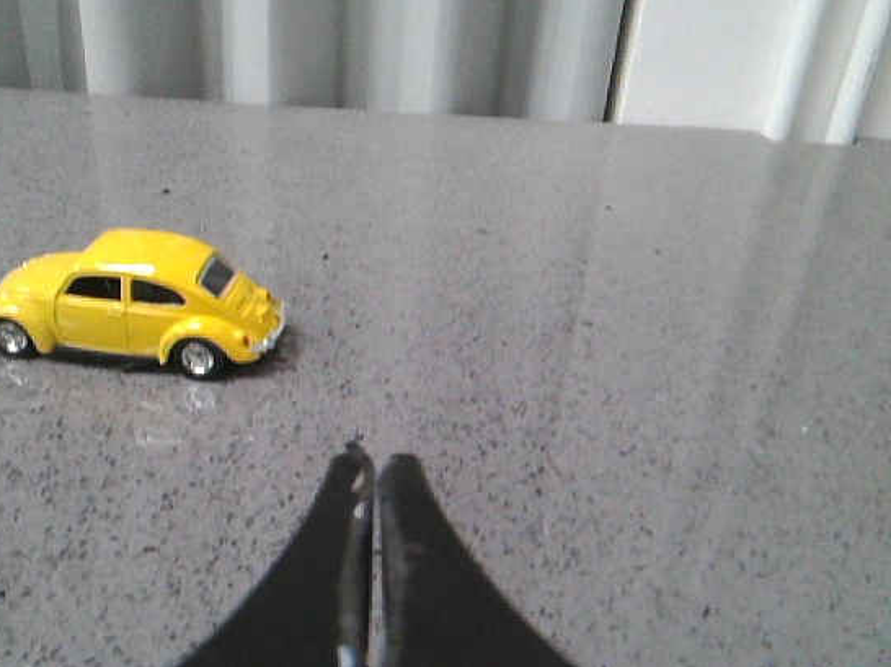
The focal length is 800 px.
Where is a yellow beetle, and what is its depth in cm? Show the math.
Location: (157, 294)
Opposite edges: (125, 354), (140, 230)
Apparent size = √((140 - 125)² + (354 - 230)²) = 125 px
True size ≈ 4.7 cm
Depth = focal length × true size / apparent size = 800 × 4.7 / 125 = 30.1 cm
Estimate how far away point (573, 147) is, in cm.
57.4
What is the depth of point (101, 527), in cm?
21.8
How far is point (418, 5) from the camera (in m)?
0.61
